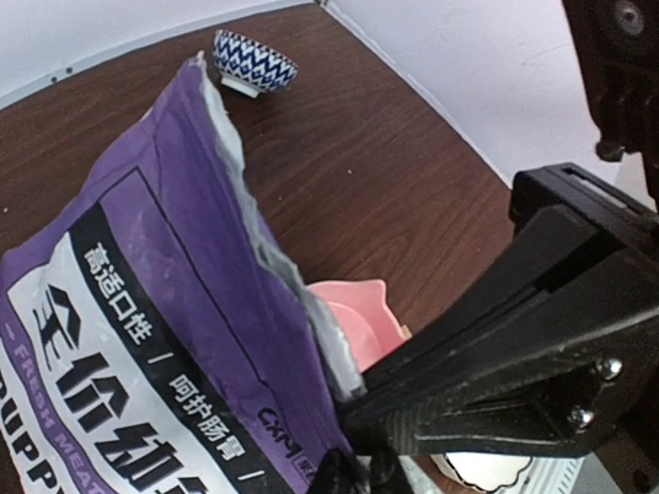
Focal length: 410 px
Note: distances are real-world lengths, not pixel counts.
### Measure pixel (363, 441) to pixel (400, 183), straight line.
480 mm.

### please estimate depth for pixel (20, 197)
339 mm.

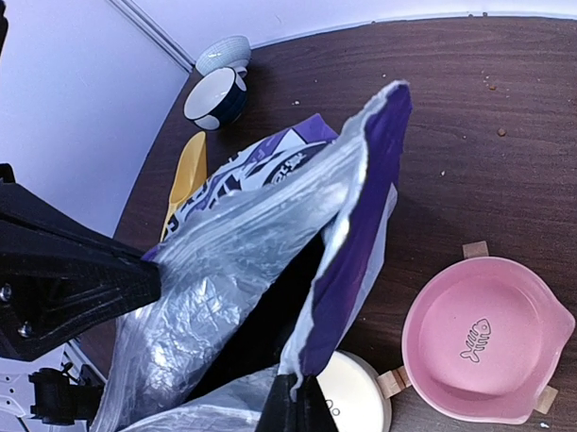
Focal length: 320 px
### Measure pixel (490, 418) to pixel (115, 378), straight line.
236 mm.

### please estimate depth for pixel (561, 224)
229 mm.

